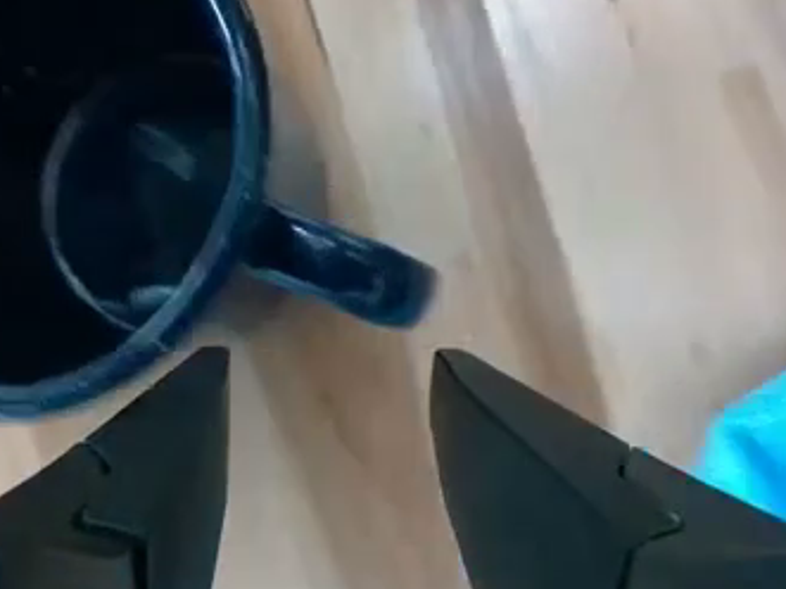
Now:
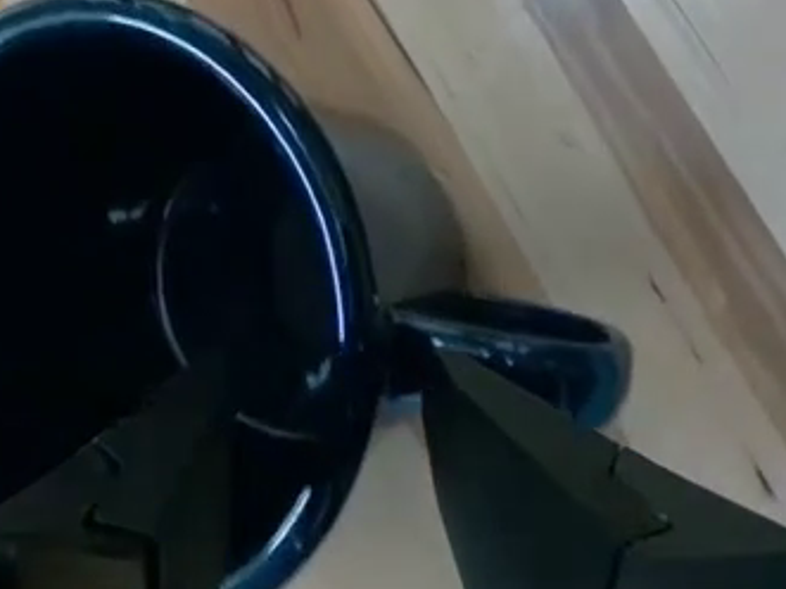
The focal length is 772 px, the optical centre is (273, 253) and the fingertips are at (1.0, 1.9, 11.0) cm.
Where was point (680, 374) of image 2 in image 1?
[465, 321]
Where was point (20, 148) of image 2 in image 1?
out of view
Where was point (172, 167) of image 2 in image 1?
[99, 62]
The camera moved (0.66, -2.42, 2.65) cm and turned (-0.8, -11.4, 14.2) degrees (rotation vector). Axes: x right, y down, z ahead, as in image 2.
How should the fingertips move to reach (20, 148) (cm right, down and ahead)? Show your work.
In image 1: out of view, so can't triangulate
Depth ≈ 15.1 cm
Right of the camera = (x - centre x) * depth / focal length = (20 - 273) * 15.1 / 772 = -4.9 cm
Down from the camera = (y - centre y) * depth / focal length = (148 - 253) * 15.1 / 772 = -2.1 cm
Offset = (right, down, depth) - fingertips = (-4.9, -2.1, 15.1) - (1.0, 1.9, 11.0) = (-5.9, -4.0, 4.1) cm
Between the fingers? no
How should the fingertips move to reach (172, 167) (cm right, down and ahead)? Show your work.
In image 1: (99, 62)
Lens distortion: small
With the camera's turn undone = (99, 62) rotated by (0.8, 11.4, -14.2) degrees = (212, 85)
Disparity in y = 85 - 167 = -82 px
Pixels from centre = 85 - 253 = -168 px
Depth = (focal length * move down - pixels from centre * move ahead) / disparity = (772 * (-2.42) - (-168) * 2.65) / (-82) = (-1868.24 - (-445.2)) / (-82) = -1423.04 / (-82) = 17.4 cm
Right of the camera = (x - centre x) * depth / focal length = (172 - 273) * 17.4 / 772 = -2.3 cm
Down from the camera = (y - centre y) * depth / focal length = (167 - 253) * 17.4 / 772 = -1.9 cm
Offset = (right, down, depth) - fingertips = (-2.3, -1.9, 17.4) - (1.0, 1.9, 11.0) = (-3.3, -3.8, 6.4) cm
Between the fingers? no
